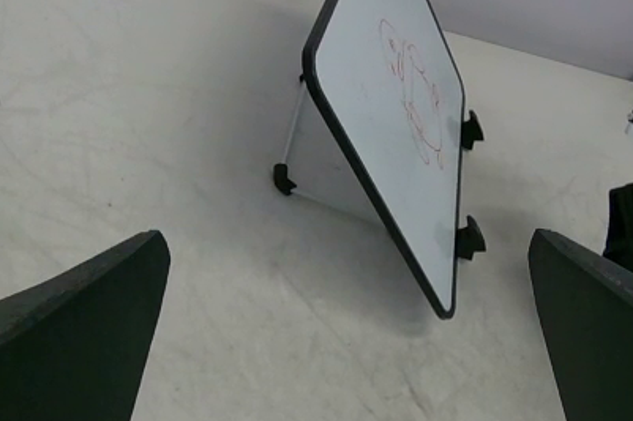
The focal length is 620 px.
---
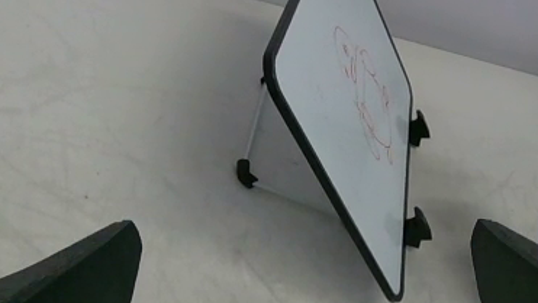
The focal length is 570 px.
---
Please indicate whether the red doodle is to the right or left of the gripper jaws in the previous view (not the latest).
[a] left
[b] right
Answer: b
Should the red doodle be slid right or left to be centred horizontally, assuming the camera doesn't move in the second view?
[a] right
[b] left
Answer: b
